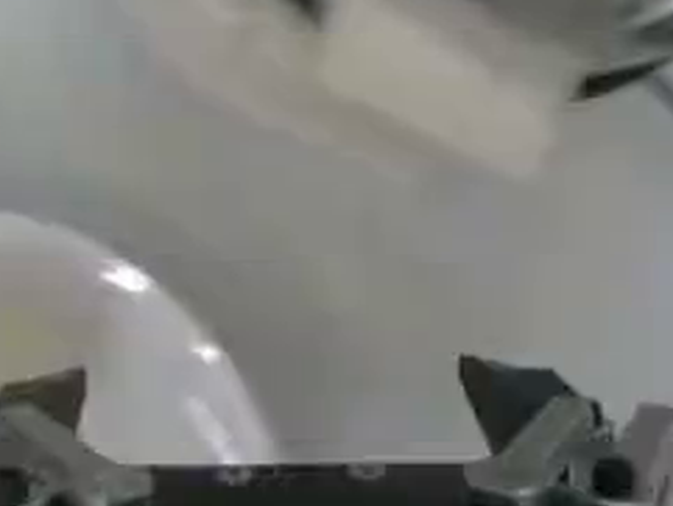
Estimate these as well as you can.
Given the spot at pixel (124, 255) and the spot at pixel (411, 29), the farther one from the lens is the spot at pixel (124, 255).
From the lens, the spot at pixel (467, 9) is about 10.4 in away.
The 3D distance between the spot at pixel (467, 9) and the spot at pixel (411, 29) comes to 0.7 in.
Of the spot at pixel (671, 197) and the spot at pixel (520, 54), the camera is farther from the spot at pixel (671, 197).
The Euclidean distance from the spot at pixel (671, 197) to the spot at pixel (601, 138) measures 2.3 in.
